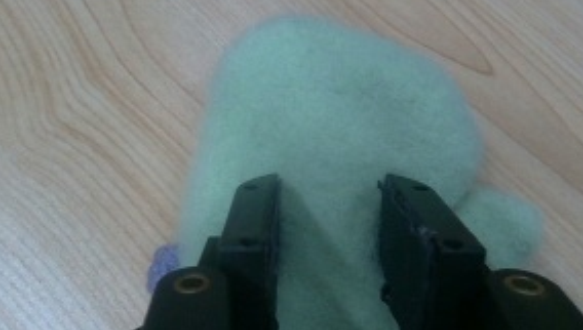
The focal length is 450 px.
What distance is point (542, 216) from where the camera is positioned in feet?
0.397

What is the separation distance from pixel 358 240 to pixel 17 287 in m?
0.087

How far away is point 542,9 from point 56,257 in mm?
165

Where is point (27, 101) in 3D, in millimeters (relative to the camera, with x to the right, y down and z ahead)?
(-77, -19, 130)

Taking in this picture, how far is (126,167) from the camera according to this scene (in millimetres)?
123

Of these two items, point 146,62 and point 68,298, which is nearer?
point 68,298

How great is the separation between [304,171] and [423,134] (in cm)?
2.7

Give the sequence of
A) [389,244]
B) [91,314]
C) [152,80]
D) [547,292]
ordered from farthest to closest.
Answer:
[152,80] → [91,314] → [389,244] → [547,292]

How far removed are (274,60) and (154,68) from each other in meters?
0.049

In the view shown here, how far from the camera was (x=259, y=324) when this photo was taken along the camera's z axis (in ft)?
0.215

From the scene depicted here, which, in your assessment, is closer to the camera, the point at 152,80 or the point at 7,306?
the point at 7,306

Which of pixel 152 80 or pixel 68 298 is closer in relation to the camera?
pixel 68 298

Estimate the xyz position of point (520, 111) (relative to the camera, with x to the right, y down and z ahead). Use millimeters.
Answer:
(68, -16, 134)

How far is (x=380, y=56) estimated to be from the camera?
0.103m

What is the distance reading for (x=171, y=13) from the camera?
0.144 m

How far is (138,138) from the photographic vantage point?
127 mm

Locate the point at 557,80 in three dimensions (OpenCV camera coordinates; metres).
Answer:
(0.081, -0.026, 0.138)

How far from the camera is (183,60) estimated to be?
0.137 m

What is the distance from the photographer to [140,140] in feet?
0.416

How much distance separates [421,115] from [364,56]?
0.019 m

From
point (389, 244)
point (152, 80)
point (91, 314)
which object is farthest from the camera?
point (152, 80)

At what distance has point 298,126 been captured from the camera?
97 millimetres
